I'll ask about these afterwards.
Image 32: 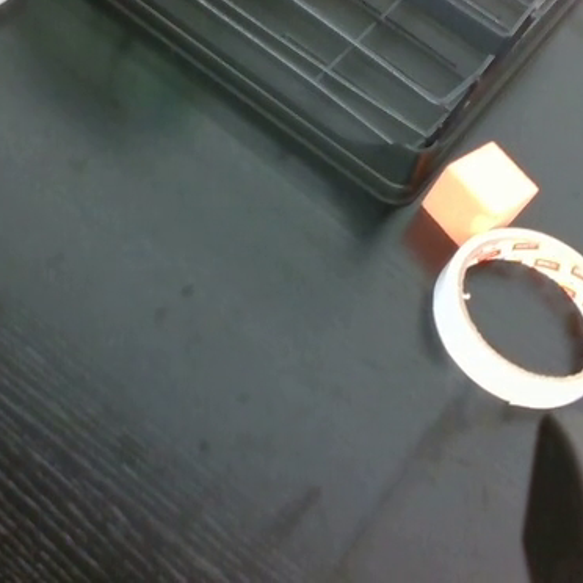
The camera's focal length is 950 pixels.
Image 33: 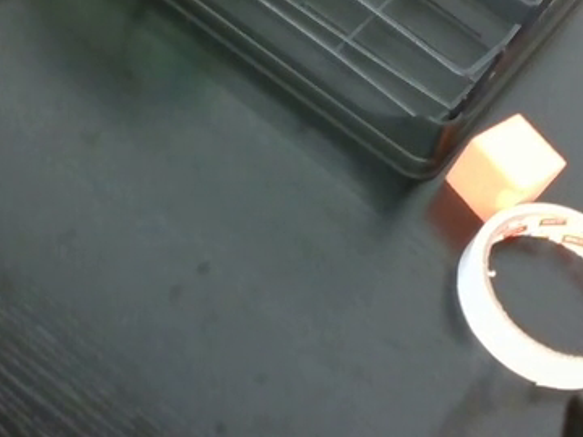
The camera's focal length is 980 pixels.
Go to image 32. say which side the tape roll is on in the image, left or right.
right
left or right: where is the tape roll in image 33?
right
